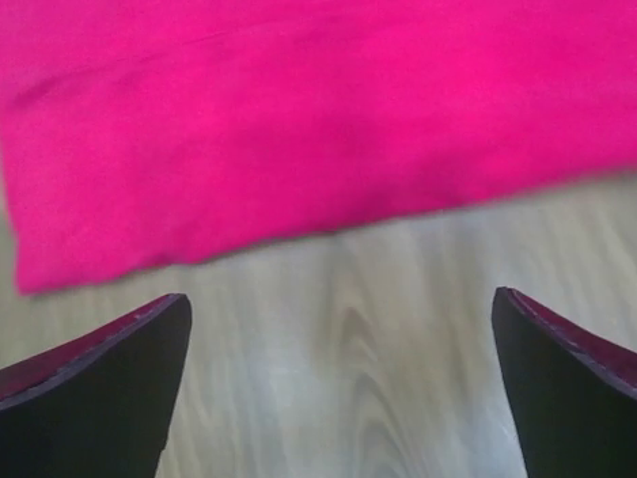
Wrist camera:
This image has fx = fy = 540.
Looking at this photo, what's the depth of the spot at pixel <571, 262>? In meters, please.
I'd say 0.233 m.

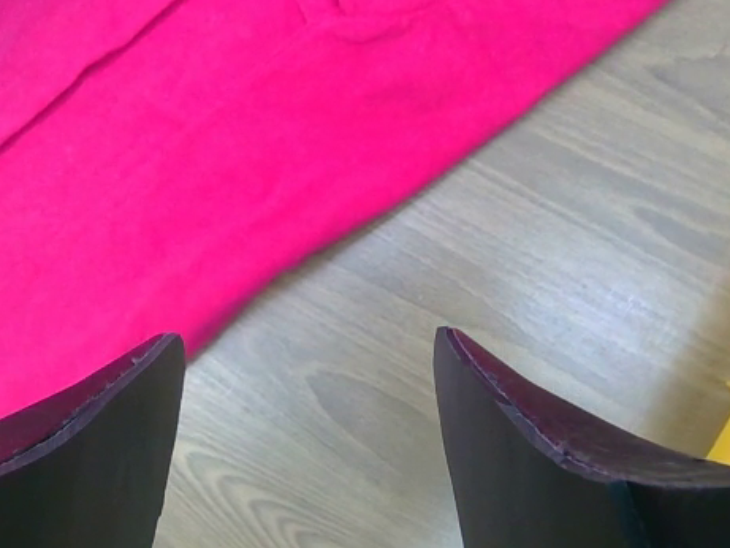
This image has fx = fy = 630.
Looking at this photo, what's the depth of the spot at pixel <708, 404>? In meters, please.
I'd say 0.273 m.

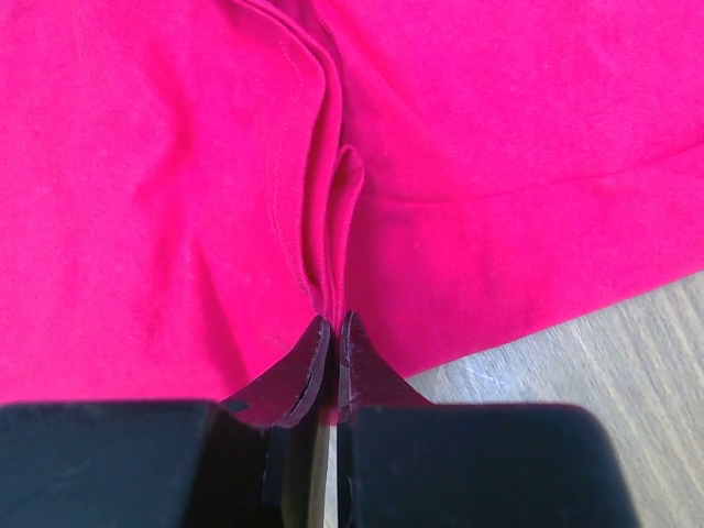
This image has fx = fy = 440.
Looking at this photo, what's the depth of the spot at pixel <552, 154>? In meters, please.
I'd say 0.170 m.

